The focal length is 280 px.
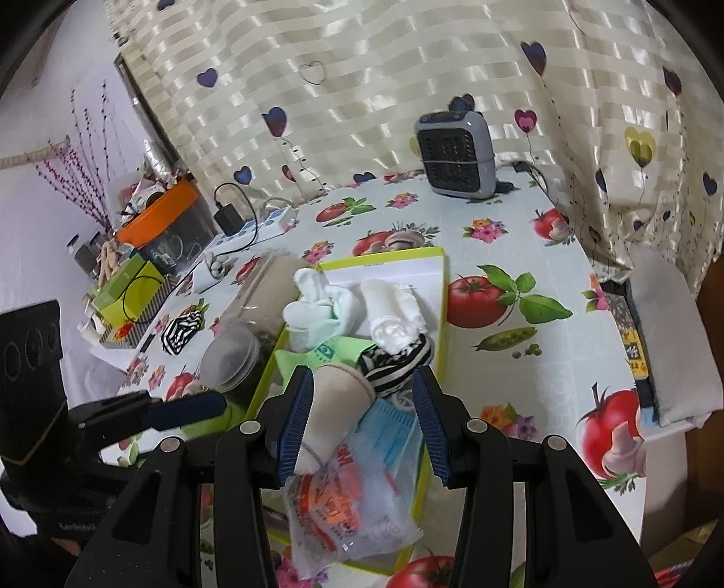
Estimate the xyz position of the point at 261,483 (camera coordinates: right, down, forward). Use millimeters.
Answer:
(-28, 52, 64)

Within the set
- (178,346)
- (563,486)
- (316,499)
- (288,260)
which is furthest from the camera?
(178,346)

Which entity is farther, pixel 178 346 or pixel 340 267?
pixel 178 346

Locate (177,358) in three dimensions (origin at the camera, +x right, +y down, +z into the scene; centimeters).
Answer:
(-29.8, 9.0, 37.8)

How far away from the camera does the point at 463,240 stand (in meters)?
0.316

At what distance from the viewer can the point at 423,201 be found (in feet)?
1.383

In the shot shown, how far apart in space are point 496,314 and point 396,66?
442 mm

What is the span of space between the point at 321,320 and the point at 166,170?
0.718 meters

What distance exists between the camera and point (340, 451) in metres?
0.153

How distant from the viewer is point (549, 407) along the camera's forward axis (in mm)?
157

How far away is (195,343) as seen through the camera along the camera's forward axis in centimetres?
38.6

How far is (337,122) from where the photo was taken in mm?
447

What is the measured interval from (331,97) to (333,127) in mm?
65

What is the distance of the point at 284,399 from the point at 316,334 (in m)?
0.159

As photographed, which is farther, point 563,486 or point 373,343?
point 373,343

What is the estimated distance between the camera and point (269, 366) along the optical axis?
0.801 ft

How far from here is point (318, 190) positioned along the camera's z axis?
23.50 inches
